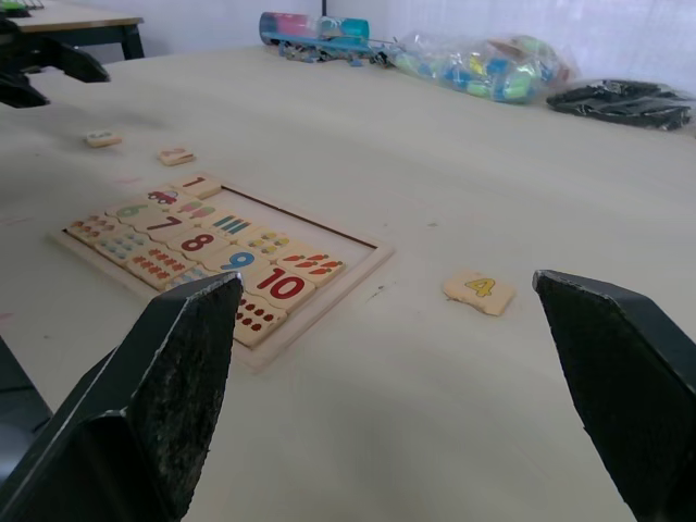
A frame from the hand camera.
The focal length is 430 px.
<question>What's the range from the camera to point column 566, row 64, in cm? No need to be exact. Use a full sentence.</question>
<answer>The camera is separated from point column 566, row 64 by 61 cm.</answer>
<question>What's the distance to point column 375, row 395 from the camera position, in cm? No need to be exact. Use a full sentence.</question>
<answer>Along the camera's viewing axis, point column 375, row 395 is 19 cm out.</answer>
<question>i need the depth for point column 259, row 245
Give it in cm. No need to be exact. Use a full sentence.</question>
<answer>From where the picture was taken, point column 259, row 245 is about 28 cm away.</answer>
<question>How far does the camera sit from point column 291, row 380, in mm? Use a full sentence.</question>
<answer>The z-distance from the camera to point column 291, row 380 is 201 mm.</answer>
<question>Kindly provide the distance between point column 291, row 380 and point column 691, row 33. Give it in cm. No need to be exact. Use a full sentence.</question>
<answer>The Euclidean distance from point column 291, row 380 to point column 691, row 33 measures 84 cm.</answer>
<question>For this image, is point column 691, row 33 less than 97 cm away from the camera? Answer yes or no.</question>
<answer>Yes.</answer>
